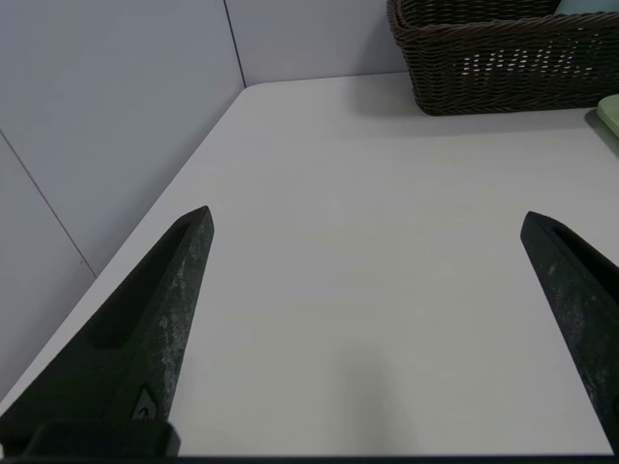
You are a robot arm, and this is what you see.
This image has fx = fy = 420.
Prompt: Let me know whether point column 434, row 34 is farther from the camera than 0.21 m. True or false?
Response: True.

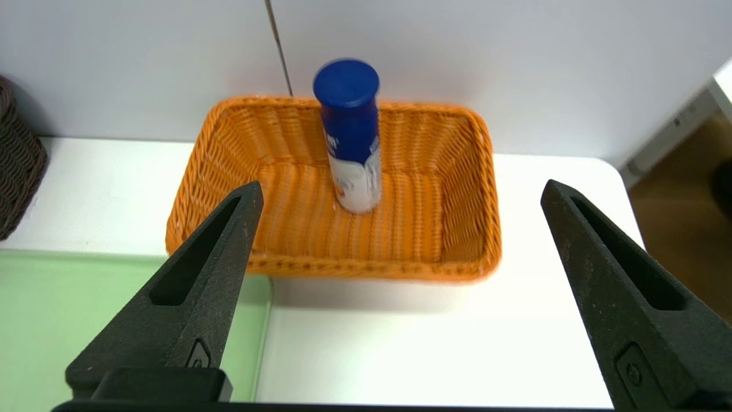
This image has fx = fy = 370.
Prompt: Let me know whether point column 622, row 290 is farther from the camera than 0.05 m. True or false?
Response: True.

